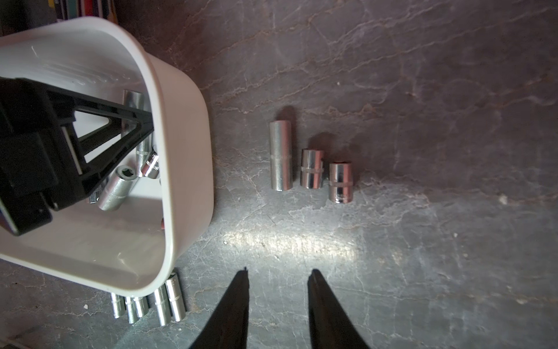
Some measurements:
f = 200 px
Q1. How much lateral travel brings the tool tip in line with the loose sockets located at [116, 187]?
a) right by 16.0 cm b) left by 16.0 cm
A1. b

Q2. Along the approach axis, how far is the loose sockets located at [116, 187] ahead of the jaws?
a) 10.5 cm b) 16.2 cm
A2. a

